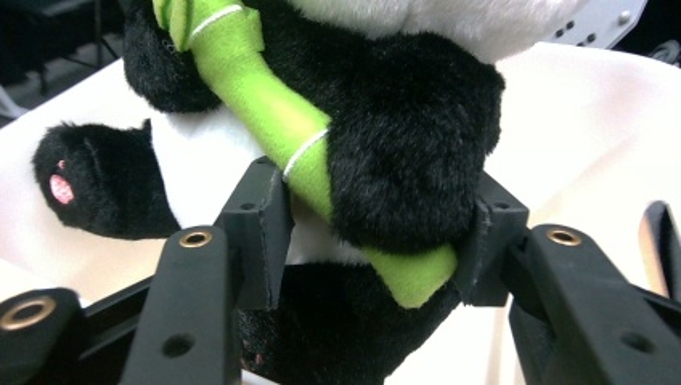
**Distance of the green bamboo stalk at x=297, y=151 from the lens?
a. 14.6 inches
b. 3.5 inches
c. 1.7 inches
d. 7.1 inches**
b

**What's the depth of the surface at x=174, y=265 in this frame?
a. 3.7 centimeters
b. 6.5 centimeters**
b

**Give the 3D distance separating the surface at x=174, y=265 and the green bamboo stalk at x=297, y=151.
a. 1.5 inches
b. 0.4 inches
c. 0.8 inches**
a

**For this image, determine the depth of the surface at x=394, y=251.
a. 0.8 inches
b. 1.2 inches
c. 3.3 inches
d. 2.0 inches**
c

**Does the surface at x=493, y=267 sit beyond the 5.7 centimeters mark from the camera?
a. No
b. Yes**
b

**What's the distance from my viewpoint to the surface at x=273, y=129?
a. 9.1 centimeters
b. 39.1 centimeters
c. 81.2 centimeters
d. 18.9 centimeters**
a

